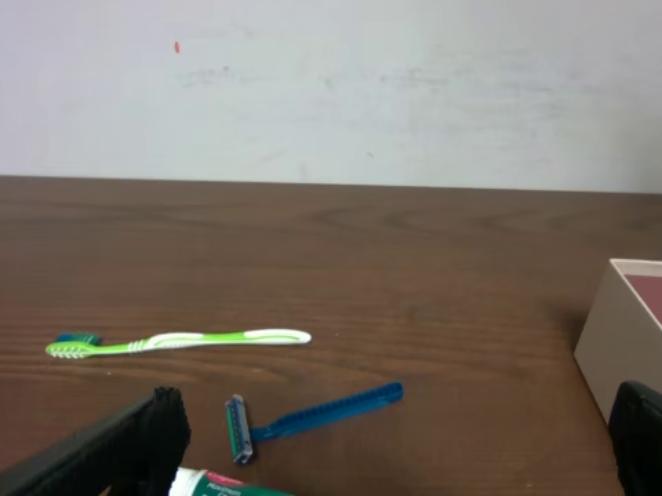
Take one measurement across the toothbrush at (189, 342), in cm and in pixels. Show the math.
Physical size ~ 19.2 cm
Edges: (47, 346), (309, 340)
Apparent size = sqrt((309 - 47)**2 + (346 - 340)**2) = 262 px
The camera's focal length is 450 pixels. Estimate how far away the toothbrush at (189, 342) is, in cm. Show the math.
Distance from the camera = focal length * physical size / apparent size = 450 * 19.2 / 262 = 33.0 cm
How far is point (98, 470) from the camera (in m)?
0.064
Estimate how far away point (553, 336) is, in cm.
37.6
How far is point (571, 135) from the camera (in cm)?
60.4
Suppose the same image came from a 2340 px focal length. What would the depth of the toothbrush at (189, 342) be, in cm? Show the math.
Distance from the camera = focal length * physical size / apparent size = 2340 * 19.2 / 262 = 171.5 cm
